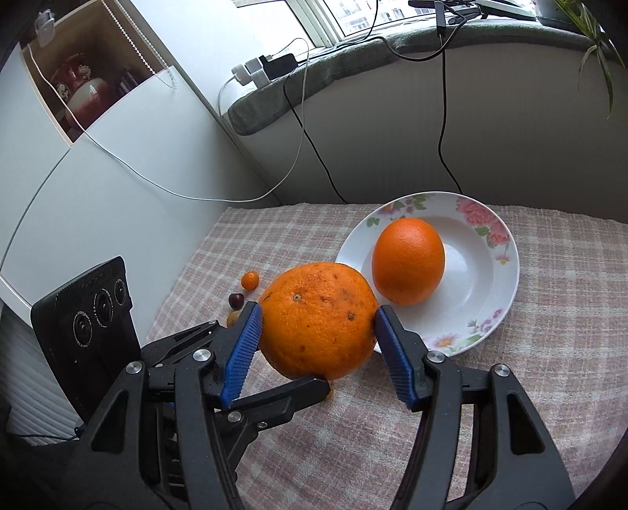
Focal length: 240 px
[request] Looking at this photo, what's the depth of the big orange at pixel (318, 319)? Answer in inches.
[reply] 4.3 inches
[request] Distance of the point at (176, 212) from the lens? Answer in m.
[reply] 0.479 metres
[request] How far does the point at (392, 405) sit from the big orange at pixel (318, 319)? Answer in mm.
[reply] 127 millimetres
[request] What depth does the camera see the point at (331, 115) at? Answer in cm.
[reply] 37.3 centimetres
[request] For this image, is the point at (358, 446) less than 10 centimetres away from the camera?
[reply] no
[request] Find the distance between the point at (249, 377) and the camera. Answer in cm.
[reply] 24.2 centimetres
